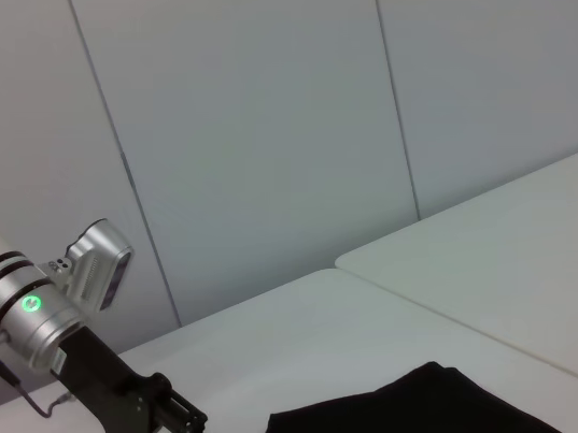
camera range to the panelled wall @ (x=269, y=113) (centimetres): 88.7
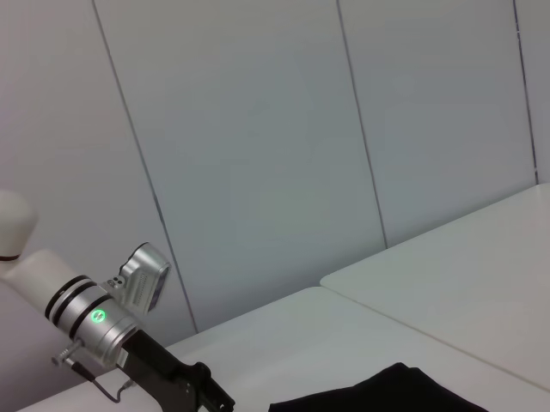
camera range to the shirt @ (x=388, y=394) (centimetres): 55.3
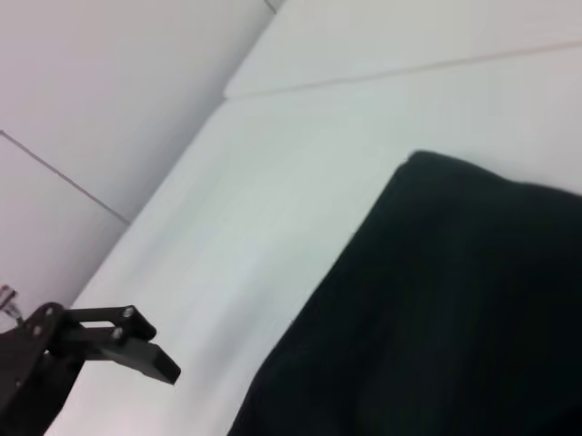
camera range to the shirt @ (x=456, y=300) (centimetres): 30.4
